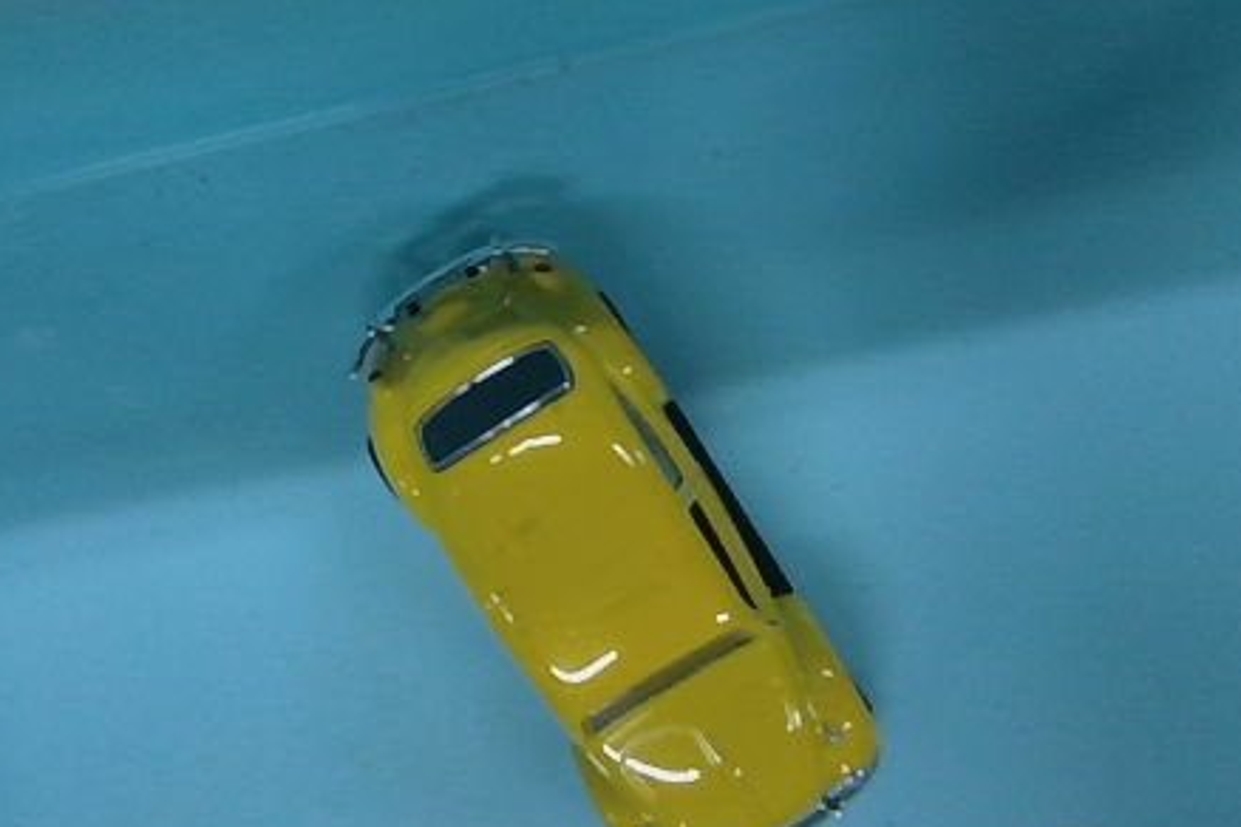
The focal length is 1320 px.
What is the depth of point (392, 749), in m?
0.241
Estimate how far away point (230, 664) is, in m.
0.242
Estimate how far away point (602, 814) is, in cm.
21.7
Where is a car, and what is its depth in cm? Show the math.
Location: (528, 434)
Opposite edges: (497, 632), (726, 485)
Span in pixels = √((726 − 497)² + (632 − 485)²) = 272 px
Physical span ≈ 4.5 cm
Depth = focal length × physical span / span in pixels = 1320 × 4.5 / 272 = 21.8 cm
